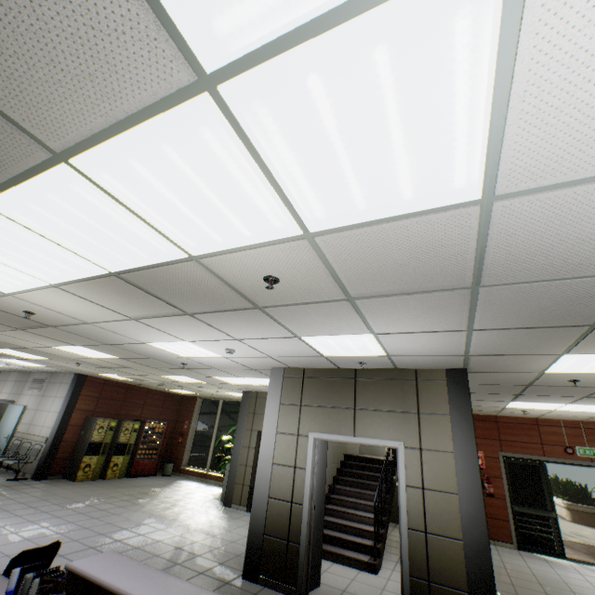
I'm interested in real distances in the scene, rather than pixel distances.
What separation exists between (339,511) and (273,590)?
273 centimetres

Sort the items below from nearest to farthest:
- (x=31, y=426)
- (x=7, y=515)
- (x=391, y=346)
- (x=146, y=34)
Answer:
(x=146, y=34), (x=391, y=346), (x=7, y=515), (x=31, y=426)

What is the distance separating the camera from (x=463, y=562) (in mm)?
3703

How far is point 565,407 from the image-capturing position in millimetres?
6695

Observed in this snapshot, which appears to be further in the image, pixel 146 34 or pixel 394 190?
pixel 394 190

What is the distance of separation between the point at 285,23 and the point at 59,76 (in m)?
0.94

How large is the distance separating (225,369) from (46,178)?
5.61 metres

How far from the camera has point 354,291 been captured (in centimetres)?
260

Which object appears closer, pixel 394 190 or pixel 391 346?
pixel 394 190

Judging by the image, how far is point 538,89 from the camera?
105 cm

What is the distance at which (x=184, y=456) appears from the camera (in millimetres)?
13133

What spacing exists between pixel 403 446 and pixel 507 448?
6.60 metres

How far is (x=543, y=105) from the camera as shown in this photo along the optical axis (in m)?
1.09

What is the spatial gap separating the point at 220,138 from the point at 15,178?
1.39 meters

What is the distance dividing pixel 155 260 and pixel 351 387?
155 inches

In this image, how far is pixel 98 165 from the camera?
62.6 inches

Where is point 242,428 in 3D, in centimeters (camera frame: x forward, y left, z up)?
(955, 178, -420)

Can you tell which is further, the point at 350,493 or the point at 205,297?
the point at 350,493

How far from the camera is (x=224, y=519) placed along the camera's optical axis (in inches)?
295

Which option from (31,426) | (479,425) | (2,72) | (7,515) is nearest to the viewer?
(2,72)

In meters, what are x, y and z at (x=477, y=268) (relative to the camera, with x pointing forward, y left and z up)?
(2.11, -1.28, 0.21)

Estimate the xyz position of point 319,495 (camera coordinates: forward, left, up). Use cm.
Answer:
(502, -37, -335)

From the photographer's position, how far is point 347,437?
483cm
